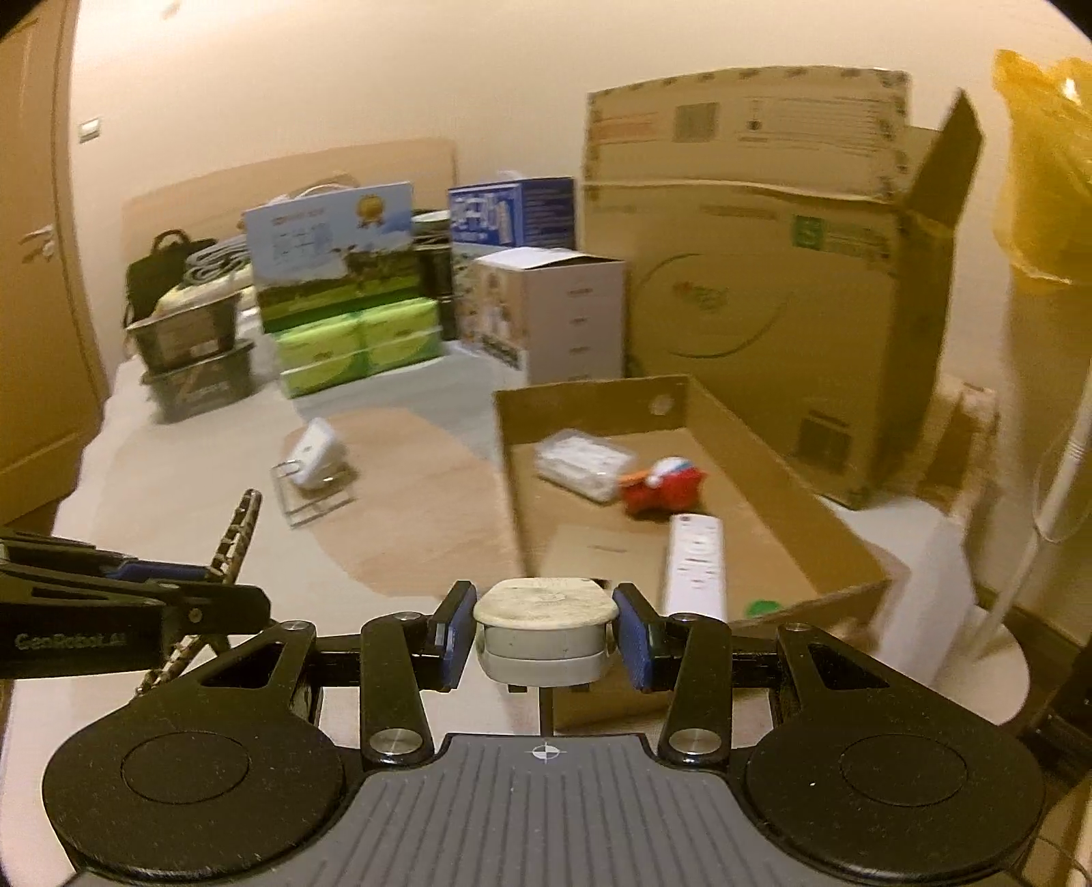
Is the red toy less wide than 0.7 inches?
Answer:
Nope.
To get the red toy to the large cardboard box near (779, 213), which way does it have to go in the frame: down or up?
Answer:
Up.
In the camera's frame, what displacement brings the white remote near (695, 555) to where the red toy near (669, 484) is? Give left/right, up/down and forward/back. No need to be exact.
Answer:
Left 0 inches; up 2 inches; forward 2 inches.
